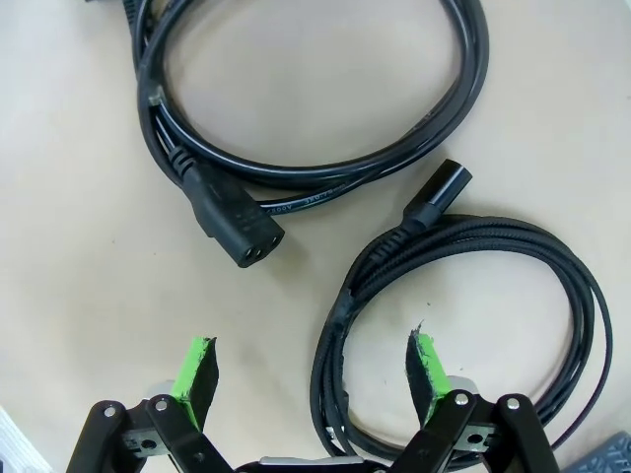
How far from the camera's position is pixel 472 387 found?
0.099 meters

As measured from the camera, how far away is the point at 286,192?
158 millimetres

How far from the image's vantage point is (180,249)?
6.69 inches

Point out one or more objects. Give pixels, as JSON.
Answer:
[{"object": "thick black cable", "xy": [231, 221]}]

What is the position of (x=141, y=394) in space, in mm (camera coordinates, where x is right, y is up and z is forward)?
(-110, -95, 194)

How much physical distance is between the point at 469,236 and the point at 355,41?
0.103 meters

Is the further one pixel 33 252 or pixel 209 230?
pixel 33 252

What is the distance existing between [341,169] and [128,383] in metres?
0.182

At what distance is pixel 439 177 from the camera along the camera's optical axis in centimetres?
14.3

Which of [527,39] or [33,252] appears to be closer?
[527,39]

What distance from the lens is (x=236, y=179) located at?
14.7 centimetres

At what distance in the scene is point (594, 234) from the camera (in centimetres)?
15.6

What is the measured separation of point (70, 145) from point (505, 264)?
24.1 centimetres

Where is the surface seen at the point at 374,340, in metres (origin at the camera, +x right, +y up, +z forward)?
(0.030, -0.049, 0.176)

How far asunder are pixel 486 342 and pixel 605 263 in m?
0.089

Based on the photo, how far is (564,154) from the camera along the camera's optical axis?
0.148 meters

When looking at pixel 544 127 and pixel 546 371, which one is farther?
pixel 546 371

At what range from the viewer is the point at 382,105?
0.150 metres
